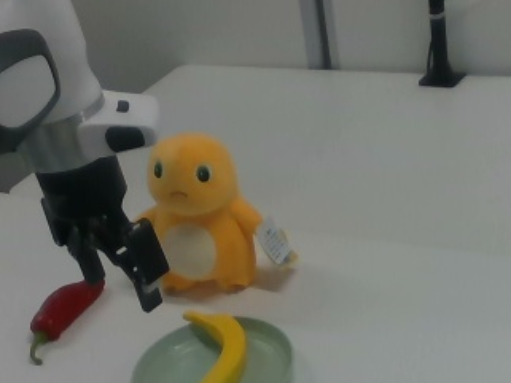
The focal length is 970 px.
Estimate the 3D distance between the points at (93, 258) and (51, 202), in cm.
12.3
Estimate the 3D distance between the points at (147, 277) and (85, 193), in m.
0.096
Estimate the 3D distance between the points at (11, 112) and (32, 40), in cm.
6.3
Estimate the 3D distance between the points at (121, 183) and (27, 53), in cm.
18.1
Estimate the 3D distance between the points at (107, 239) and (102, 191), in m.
0.053
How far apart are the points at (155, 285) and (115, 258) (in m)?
0.048
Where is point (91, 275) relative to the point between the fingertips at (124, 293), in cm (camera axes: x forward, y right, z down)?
1.8, -3.8, -1.8
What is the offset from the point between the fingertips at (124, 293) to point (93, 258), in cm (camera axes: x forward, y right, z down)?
1.3, -3.5, -3.6
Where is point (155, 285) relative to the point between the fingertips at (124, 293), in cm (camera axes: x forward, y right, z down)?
-4.9, 3.8, -0.8
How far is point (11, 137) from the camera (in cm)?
74.9
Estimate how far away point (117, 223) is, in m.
0.899
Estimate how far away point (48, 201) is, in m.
0.886
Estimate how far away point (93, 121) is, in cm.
82.9
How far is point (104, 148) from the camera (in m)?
0.844
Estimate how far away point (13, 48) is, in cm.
73.9
